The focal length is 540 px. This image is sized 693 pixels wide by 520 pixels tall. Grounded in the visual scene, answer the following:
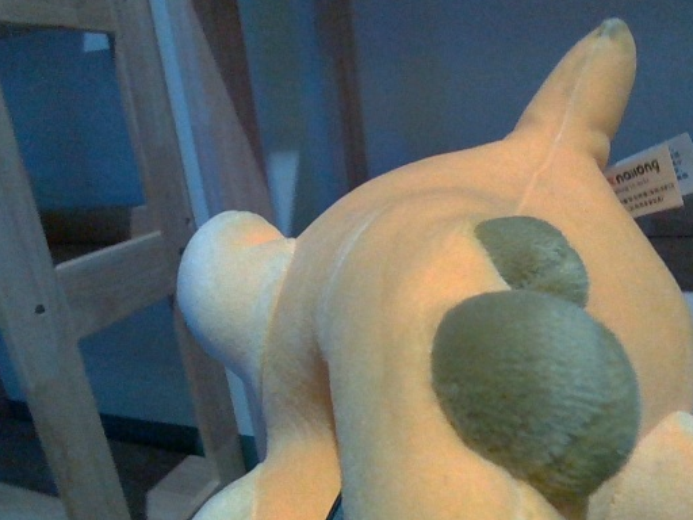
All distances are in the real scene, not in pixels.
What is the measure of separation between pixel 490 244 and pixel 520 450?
0.099 feet

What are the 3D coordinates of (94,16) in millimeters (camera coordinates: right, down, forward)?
(-248, -239, 557)

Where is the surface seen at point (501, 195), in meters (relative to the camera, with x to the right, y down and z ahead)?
(0.041, -0.017, 0.140)

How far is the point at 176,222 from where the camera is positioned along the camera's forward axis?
64.0cm

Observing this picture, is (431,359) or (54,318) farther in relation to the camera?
(54,318)

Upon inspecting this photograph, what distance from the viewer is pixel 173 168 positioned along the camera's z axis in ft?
2.039

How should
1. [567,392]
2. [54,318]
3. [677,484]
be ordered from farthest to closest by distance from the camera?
[54,318] > [677,484] > [567,392]

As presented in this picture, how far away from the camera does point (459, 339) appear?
0.060 metres

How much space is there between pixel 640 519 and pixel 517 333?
0.086 metres

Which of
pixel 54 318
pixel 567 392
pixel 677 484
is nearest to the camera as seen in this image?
pixel 567 392

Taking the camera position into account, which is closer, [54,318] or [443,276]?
[443,276]

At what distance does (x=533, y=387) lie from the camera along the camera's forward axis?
2.09 inches

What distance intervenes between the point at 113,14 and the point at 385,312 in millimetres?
606

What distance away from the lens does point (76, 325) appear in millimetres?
574

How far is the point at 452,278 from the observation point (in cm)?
7.0

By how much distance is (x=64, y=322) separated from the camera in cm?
53.5

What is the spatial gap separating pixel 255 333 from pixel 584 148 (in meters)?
0.118

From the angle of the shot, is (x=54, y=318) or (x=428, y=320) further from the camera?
(x=54, y=318)

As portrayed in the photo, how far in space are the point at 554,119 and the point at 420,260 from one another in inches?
4.77

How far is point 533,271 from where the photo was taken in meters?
0.071

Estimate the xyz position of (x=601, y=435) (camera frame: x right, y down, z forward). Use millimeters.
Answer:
(25, 17, 51)

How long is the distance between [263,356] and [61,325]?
0.478m

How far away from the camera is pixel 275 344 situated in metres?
0.129
